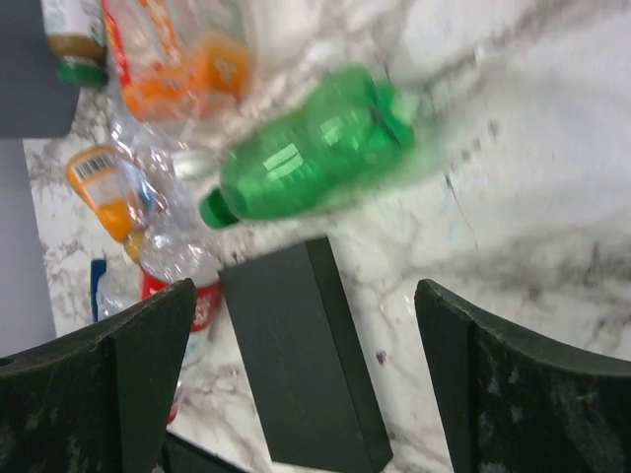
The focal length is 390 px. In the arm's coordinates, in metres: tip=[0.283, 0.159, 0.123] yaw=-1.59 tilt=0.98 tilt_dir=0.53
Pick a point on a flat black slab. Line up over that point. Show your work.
Flat black slab: pixel (301, 384)
Going straight down, the gripper lands at: (417, 259)
Error right in the image ≈ -0.076 m
Error up in the image ≈ -0.091 m
Image right, in the arm's axes = (cos(yaw), sin(yaw)) = (cos(-1.59), sin(-1.59)) = (-0.019, -1.000)
Image up, in the arm's axes = (-sin(yaw), cos(yaw)) = (1.000, -0.019)
Move = error right * image right + error up * image up = -0.076 * (-0.019, -1.000) + (-0.091) * (1.000, -0.019) = (-0.090, 0.078) m
New position = tip + move = (0.283, 0.159) + (-0.090, 0.078) = (0.193, 0.237) m
Distance to move = sqrt((-0.090)^2 + 0.078^2) = 0.119 m
Lined up to begin with (within 0.02 m)? 0.119 >= 0.02, so no
